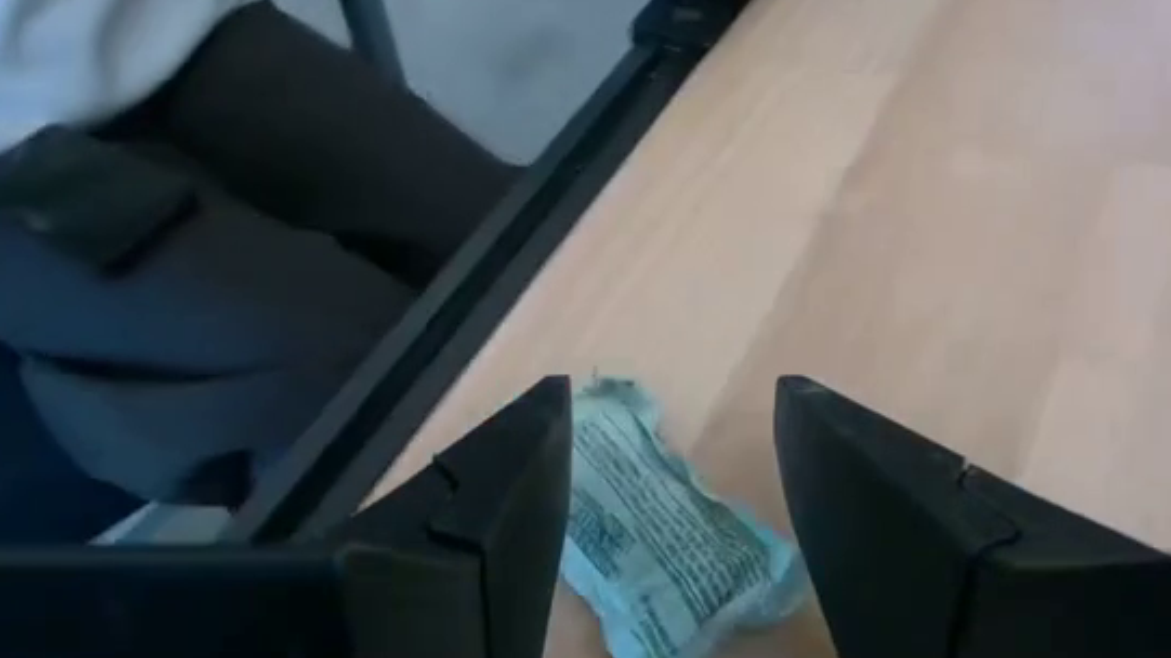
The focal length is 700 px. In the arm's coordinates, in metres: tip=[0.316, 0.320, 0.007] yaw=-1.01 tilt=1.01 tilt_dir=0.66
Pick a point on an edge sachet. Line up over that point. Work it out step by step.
Edge sachet: at (669, 531)
Going straight down, the gripper lands at: (679, 440)
Gap right in the image ≈ -0.002 m
Gap up in the image ≈ -0.016 m
Image right, in the arm's axes = (cos(yaw), sin(yaw)) = (cos(-1.01), sin(-1.01)) = (0.532, -0.847)
Image up, in the arm's axes = (-sin(yaw), cos(yaw)) = (0.847, 0.532)
Move = gap right · image right + gap up · image up = -0.002 · (0.532, -0.847) + (-0.016) · (0.847, 0.532) = (-0.015, -0.007) m
New position = tip + move = (0.316, 0.320) + (-0.015, -0.007) = (0.301, 0.313) m
Distance to move = √((-0.015)² + (-0.007)²) = 0.017 m
Already lined up (within 0.02 m)? 0.017 < 0.02, so yes
